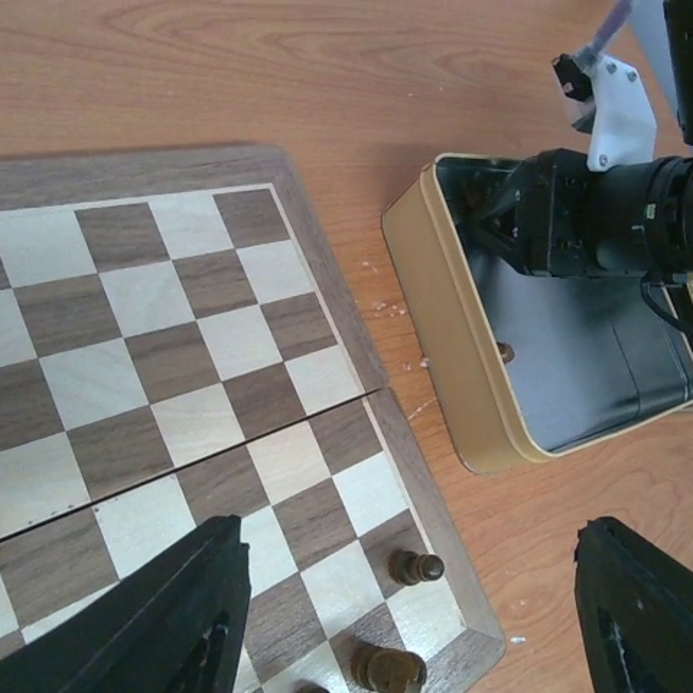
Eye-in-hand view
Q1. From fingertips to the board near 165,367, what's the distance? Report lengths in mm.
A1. 173mm

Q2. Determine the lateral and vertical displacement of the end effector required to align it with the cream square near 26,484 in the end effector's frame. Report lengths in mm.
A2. 135mm left / 54mm down

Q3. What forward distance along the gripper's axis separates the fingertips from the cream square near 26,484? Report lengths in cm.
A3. 8.4cm

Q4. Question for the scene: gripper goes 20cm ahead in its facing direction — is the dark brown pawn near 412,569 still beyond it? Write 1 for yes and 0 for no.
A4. 0

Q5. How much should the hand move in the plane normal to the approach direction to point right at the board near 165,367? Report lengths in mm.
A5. 103mm left / 34mm down

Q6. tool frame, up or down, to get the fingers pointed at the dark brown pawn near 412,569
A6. down

